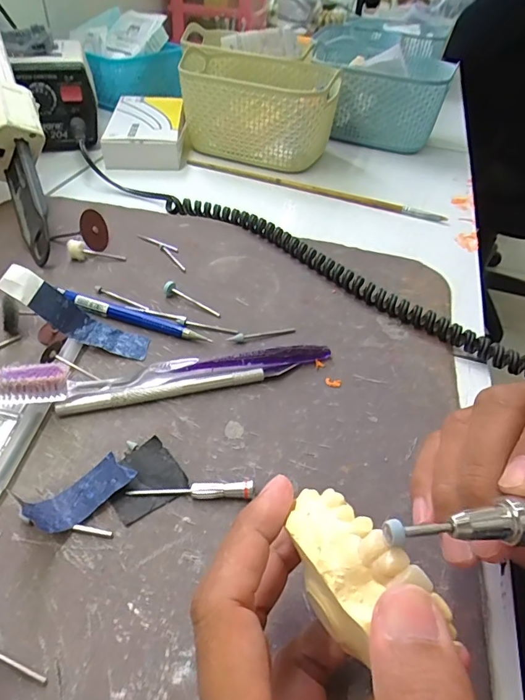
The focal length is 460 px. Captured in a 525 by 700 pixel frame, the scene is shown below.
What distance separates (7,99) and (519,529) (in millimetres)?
439

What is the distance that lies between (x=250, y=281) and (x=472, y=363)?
0.547ft

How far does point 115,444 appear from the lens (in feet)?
0.774

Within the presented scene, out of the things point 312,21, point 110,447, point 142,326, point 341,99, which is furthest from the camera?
point 312,21

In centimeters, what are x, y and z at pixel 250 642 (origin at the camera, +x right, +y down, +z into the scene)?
(-0.3, 7.5, 11.7)

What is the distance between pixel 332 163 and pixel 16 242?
0.357 m

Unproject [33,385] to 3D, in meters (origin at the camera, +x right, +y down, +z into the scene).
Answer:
(-0.116, 0.018, 0.230)

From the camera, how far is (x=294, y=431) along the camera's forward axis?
24.9 cm

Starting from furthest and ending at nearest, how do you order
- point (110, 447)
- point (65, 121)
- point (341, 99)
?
point (341, 99)
point (65, 121)
point (110, 447)

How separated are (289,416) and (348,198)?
28.6 cm

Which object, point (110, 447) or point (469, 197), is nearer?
point (110, 447)

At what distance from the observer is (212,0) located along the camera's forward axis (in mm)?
859

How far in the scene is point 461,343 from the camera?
0.307 m

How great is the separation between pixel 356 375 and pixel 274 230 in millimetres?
158

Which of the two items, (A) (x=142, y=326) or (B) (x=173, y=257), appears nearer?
(A) (x=142, y=326)

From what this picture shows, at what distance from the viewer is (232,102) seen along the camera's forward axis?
459 millimetres

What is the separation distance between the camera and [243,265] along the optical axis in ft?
1.186

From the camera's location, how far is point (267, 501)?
0.465 ft

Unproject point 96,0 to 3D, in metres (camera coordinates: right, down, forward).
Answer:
(-0.344, -0.724, 0.945)

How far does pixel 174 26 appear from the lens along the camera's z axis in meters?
0.908

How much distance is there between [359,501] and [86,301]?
0.697 ft

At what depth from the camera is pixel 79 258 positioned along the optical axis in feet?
1.150
